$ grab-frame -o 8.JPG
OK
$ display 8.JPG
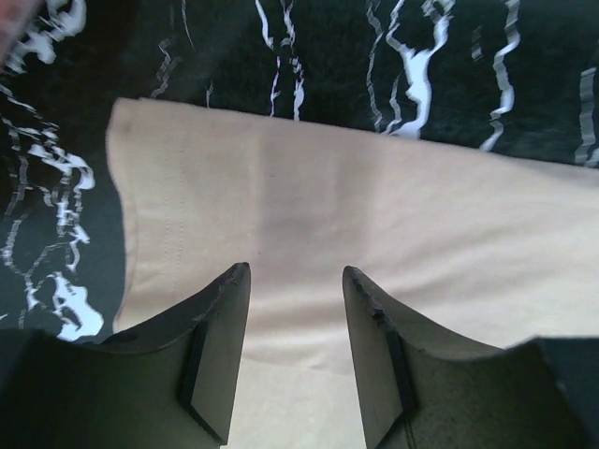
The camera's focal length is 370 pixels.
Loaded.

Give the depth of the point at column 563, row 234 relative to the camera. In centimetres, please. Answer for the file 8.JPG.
17.2 centimetres

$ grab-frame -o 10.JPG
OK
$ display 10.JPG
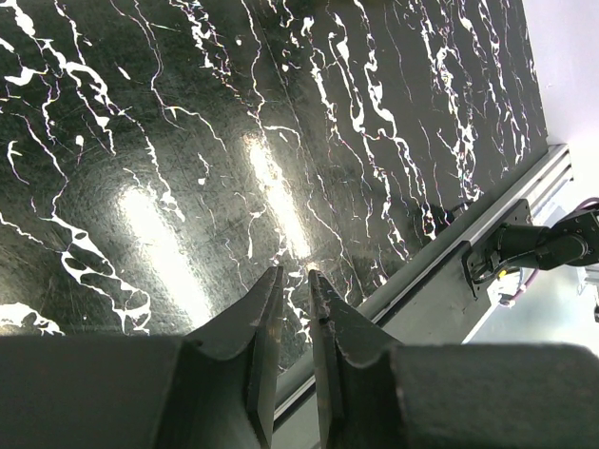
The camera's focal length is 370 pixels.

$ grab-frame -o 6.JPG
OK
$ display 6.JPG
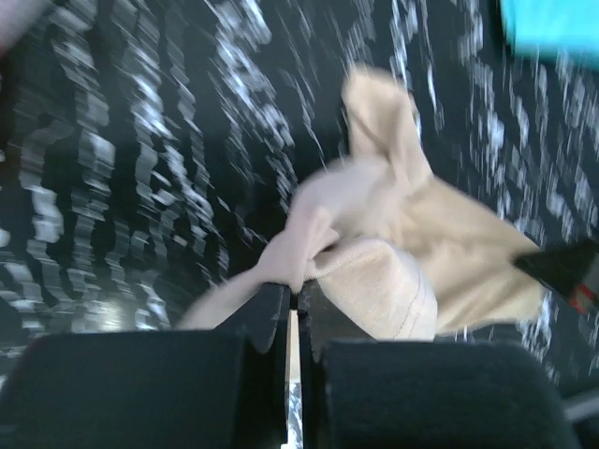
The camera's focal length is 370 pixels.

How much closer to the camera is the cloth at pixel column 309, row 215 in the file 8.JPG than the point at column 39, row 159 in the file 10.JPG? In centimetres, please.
6.7 centimetres

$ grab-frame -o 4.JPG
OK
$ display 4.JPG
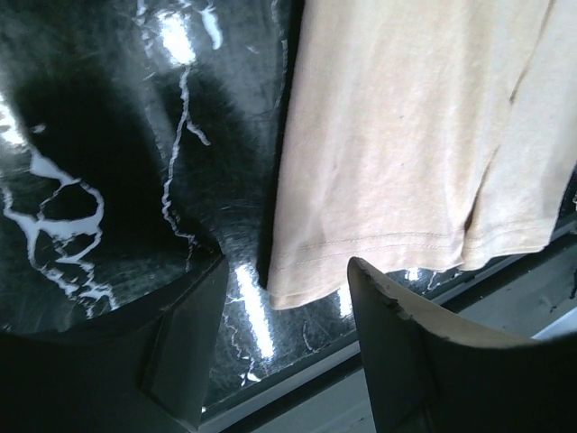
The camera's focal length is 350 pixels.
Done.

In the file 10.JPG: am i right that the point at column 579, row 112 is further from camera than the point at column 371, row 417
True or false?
true

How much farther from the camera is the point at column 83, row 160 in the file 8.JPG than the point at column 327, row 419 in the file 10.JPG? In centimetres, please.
10.6 centimetres

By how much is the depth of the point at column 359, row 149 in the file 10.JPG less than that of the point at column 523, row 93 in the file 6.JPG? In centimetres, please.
12.7 centimetres

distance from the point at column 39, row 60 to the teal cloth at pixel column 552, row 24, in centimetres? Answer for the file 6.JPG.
66.3 centimetres

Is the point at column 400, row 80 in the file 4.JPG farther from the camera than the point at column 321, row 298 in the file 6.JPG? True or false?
true

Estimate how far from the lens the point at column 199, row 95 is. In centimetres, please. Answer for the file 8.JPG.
16.0 centimetres

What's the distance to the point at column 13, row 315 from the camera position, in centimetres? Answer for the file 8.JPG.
19.7 centimetres

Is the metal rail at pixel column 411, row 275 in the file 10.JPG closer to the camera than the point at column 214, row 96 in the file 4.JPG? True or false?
false

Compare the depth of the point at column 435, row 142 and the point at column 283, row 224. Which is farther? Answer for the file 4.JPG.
the point at column 435, row 142

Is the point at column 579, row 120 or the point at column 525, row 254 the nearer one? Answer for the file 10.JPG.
the point at column 525, row 254

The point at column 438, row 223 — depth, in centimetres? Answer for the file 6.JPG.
40.5 centimetres

